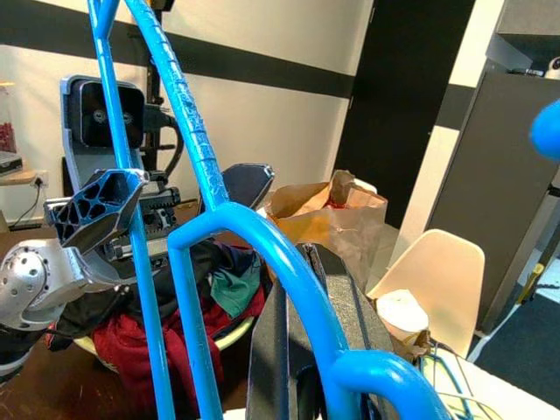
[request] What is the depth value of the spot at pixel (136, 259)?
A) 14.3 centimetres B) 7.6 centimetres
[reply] A
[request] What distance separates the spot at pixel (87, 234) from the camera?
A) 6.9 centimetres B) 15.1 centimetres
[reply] B
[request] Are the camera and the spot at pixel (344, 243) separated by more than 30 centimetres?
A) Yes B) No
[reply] A
